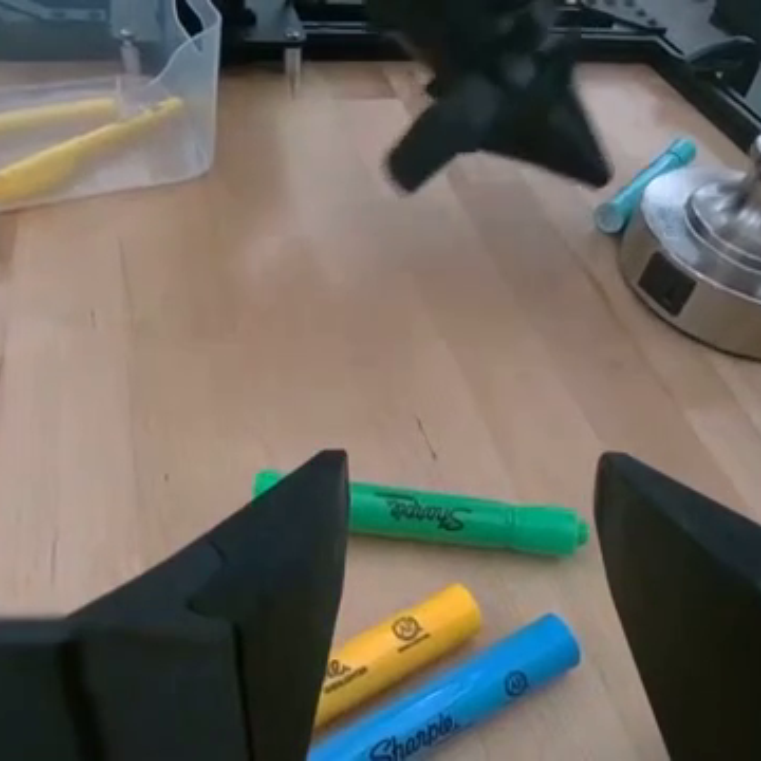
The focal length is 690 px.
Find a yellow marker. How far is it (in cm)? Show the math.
Pixel: (434, 626)
Opposite edges: (374, 628), (402, 677)
Size in pixels = √((402 - 374)² + (677 - 628)²) = 56 px
True size ≈ 1.7 cm
Depth = focal length × true size / size in pixels = 690 × 1.7 / 56 = 20.9 cm
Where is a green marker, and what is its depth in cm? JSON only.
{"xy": [404, 514], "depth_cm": 24.4}
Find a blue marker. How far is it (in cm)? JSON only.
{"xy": [428, 721], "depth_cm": 20.0}
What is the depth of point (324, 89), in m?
0.483
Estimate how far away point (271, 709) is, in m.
0.067
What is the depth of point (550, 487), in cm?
28.2
